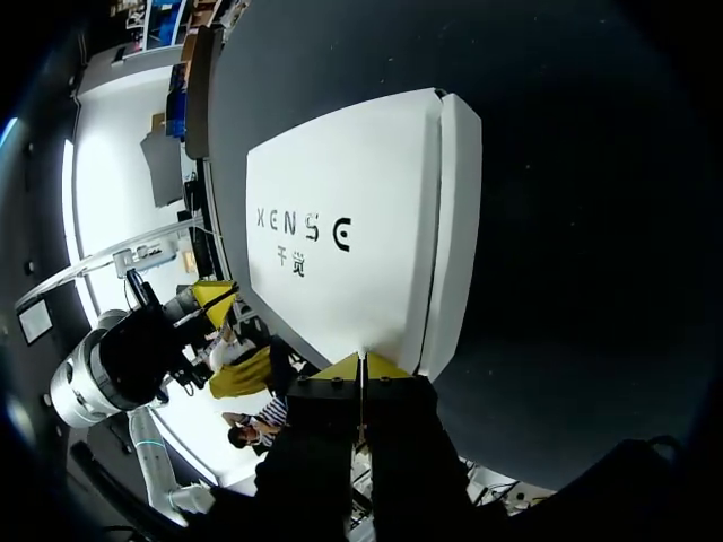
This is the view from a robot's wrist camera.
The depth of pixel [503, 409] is 11.6 cm.
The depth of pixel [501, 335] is 11.0 cm.
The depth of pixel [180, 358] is 17.0 cm.
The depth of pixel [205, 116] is 118.2 cm.
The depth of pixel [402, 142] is 7.0 cm.
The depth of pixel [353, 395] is 6.8 cm.
